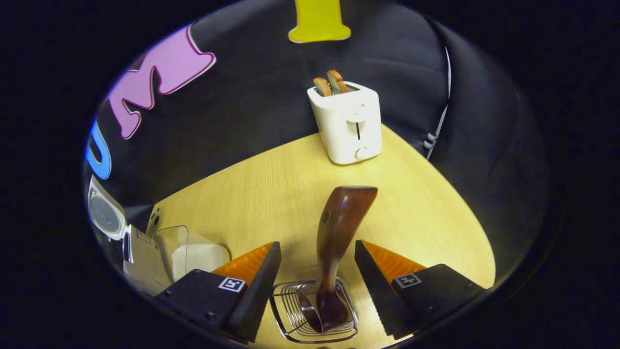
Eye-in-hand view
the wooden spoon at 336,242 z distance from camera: 8.5 centimeters.
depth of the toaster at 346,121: 24.8 centimeters.
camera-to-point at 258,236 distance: 27.8 centimeters.
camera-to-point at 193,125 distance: 29.5 centimeters.
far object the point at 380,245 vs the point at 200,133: The point at 200,133.
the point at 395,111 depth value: 40.2 centimeters.
